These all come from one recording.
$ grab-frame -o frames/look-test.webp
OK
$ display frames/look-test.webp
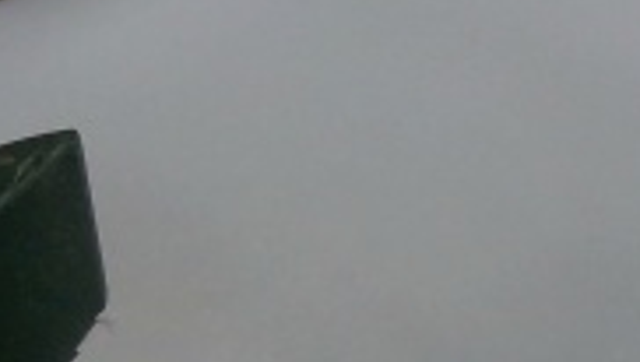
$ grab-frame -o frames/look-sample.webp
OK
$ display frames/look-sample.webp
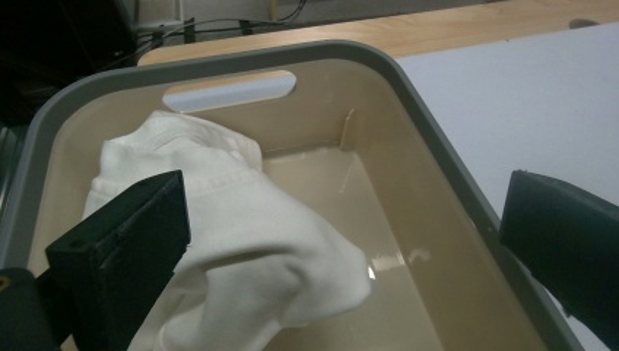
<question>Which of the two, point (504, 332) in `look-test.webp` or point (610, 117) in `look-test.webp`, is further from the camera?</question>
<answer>point (610, 117) in `look-test.webp`</answer>
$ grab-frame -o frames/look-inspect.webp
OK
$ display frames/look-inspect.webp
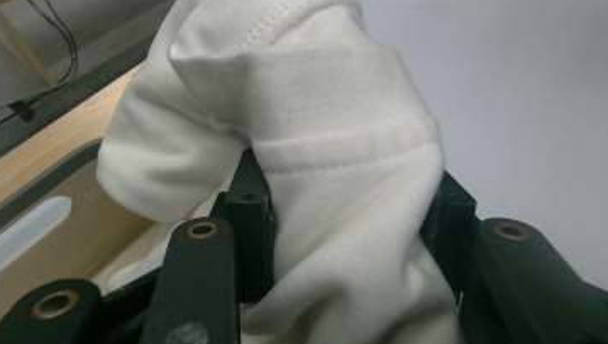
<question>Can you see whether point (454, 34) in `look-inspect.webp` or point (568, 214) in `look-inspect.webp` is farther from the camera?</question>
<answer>point (454, 34) in `look-inspect.webp`</answer>
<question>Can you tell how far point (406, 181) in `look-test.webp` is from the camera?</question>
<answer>roughly 0.309 meters</answer>
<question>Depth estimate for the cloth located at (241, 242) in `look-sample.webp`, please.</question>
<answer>roughly 0.124 meters</answer>
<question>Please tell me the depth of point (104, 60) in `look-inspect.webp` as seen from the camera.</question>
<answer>roughly 1.532 meters</answer>
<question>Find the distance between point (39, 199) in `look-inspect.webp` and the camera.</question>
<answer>roughly 0.208 meters</answer>
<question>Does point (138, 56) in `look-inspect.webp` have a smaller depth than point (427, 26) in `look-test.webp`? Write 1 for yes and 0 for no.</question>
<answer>0</answer>
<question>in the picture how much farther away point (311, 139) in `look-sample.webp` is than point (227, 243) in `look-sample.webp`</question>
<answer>roughly 0.128 meters</answer>
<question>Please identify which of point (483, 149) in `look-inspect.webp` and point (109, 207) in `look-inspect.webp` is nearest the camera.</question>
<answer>point (109, 207) in `look-inspect.webp`</answer>
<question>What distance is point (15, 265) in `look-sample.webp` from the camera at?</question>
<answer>roughly 0.130 meters</answer>
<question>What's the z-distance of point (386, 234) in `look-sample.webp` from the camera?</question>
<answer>roughly 0.219 meters</answer>
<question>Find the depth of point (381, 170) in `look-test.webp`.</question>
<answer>roughly 0.315 meters</answer>
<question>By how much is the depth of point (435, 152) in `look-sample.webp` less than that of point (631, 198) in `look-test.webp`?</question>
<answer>0.131 meters</answer>
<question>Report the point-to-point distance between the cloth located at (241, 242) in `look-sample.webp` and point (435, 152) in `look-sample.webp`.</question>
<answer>roughly 0.102 meters</answer>
